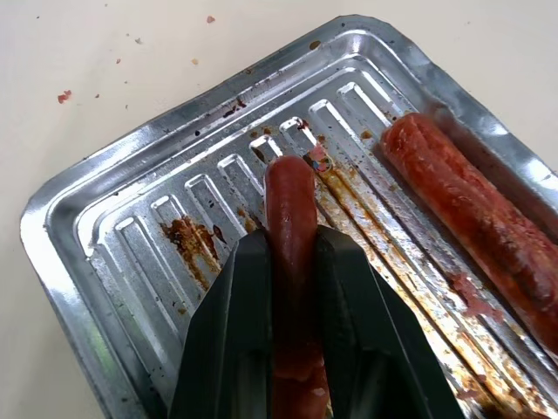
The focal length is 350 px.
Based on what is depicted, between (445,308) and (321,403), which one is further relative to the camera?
(445,308)

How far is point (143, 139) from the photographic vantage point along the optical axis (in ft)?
0.381

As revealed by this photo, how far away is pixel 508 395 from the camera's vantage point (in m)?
0.099

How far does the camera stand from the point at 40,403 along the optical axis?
98 mm

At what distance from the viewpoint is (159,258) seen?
11.2 centimetres

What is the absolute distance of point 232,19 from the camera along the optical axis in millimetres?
145

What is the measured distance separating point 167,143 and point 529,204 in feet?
0.405

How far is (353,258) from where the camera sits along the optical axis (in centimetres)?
7.5

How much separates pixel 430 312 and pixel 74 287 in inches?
4.21

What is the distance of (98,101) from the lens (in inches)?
5.19

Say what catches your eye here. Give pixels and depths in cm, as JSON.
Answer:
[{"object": "metal tray", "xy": [114, 236], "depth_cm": 11.3}]

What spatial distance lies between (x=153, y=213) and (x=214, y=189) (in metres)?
0.022

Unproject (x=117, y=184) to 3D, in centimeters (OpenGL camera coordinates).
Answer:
(-5.3, 0.8, -11.7)

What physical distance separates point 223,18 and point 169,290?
11.3cm

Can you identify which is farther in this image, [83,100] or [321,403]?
[83,100]

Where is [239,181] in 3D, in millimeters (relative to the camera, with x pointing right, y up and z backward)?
(-12, 10, -120)

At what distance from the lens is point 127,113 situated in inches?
5.10

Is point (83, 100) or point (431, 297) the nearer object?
point (431, 297)
